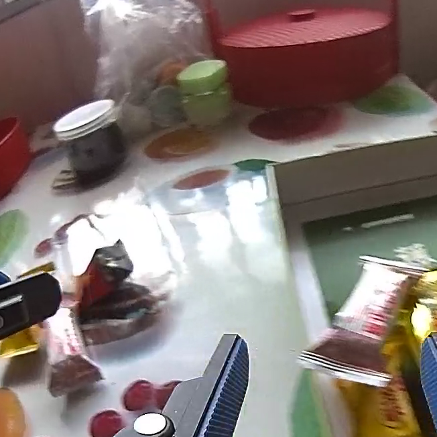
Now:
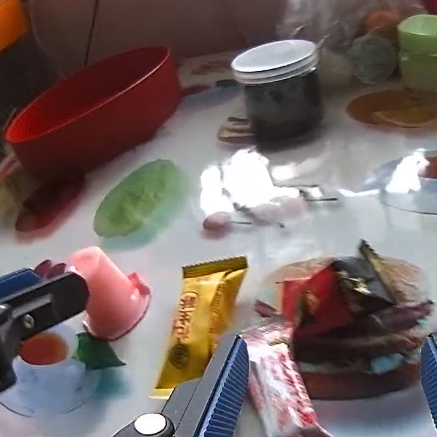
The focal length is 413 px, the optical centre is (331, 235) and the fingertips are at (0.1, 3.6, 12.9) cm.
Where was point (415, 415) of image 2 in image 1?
[151, 346]
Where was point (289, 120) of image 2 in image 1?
[97, 166]
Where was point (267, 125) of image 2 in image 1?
[83, 172]
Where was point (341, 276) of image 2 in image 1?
[98, 257]
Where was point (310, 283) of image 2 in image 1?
[88, 269]
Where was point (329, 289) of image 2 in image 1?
[94, 269]
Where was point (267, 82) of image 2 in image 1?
[76, 137]
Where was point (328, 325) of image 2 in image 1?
[98, 295]
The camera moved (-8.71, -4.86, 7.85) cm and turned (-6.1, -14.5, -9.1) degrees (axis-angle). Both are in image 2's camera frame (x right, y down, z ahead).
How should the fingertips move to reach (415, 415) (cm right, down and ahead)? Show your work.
Match in image 1: (151, 346)
Lens distortion: too large to triangulate
Depth ≈ 15.7 cm
Right of the camera ≈ 3.5 cm
Down from the camera ≈ 7.4 cm
Offset = (right, down, depth) - fingertips = (3.5, 7.4, 15.7) - (0.1, 3.6, 12.9) = (3.4, 3.8, 2.8) cm
Between the fingers? no
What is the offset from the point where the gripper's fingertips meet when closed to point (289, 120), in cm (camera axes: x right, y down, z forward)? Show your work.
Match in image 1: (97, 166)
Lens distortion: too large to triangulate
Depth ≈ 32.4 cm
Right of the camera ≈ -3.4 cm
Down from the camera ≈ -9.3 cm
Offset = (right, down, depth) - fingertips = (-3.4, -9.3, 32.4) - (0.1, 3.6, 12.9) = (-3.5, -12.9, 19.5) cm
Between the fingers? no
